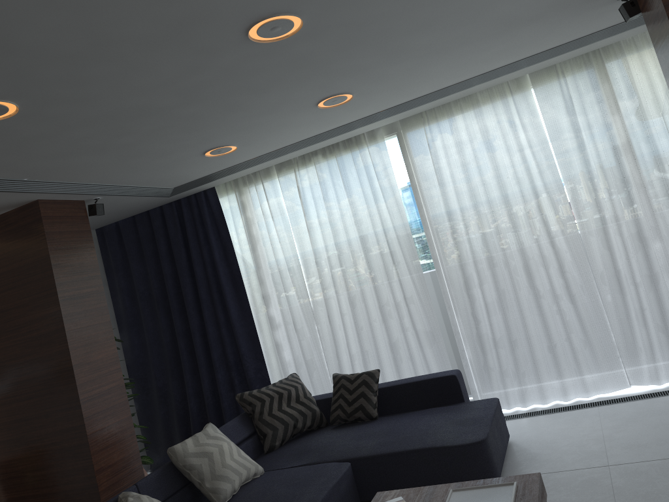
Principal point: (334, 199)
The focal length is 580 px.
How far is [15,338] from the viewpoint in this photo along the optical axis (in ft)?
14.4

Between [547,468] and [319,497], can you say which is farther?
[547,468]

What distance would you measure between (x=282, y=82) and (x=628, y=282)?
120 inches

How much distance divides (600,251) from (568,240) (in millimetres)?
250

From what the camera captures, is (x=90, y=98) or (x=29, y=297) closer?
(x=90, y=98)

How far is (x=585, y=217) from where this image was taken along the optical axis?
176 inches

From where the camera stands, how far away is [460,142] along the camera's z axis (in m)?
4.80

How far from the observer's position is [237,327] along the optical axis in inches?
218

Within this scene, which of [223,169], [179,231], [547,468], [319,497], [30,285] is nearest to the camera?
[319,497]

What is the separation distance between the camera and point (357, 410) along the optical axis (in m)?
4.28

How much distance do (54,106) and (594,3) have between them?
9.85 ft

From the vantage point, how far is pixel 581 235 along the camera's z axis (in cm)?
447

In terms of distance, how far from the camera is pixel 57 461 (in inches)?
166

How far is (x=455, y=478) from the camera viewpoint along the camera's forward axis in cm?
338

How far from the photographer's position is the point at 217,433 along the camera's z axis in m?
3.72

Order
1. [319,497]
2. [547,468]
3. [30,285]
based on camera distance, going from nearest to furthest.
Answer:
[319,497] → [547,468] → [30,285]

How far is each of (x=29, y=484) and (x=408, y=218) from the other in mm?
3638

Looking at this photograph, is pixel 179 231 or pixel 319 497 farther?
pixel 179 231

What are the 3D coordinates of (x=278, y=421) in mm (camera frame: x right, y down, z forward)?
(-413, 1639, 4267)

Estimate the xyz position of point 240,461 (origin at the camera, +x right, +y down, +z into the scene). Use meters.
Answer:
(-0.59, 1.64, 3.61)

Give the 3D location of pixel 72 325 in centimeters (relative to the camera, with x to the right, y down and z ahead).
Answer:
(-195, 93, 429)

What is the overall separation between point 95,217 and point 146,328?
125 centimetres

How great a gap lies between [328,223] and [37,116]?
2.96 metres
